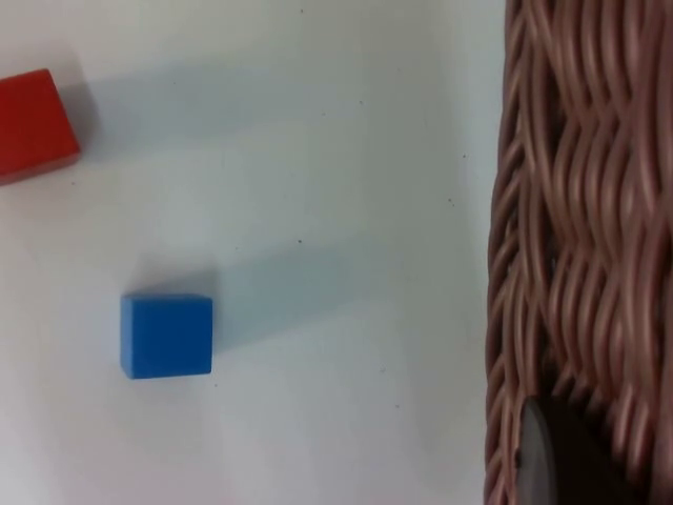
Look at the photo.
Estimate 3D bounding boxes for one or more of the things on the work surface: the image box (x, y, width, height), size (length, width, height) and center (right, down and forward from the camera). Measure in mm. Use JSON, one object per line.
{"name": "blue cube", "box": [121, 294, 91, 85], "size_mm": [30, 29, 28], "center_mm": [-66, 30, 245]}

